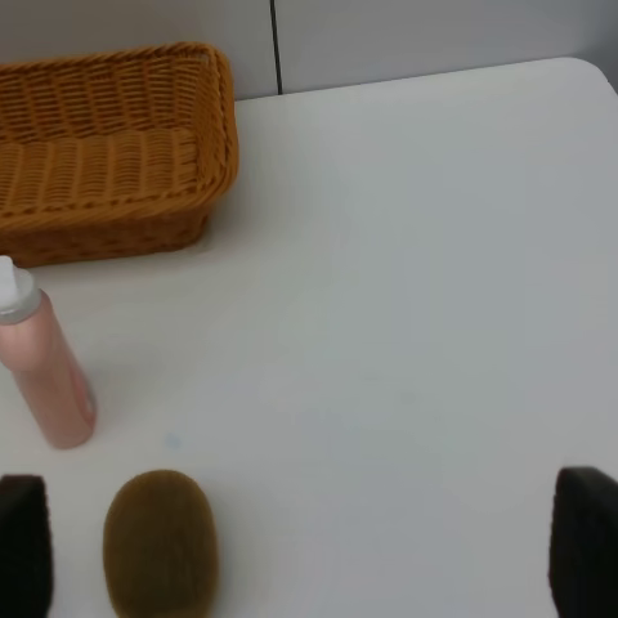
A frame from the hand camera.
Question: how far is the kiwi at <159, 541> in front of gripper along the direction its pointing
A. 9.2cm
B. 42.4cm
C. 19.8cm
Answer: C

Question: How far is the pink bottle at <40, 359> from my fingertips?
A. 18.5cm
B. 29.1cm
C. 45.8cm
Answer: B

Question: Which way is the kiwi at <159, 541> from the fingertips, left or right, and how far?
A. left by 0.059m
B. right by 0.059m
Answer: A

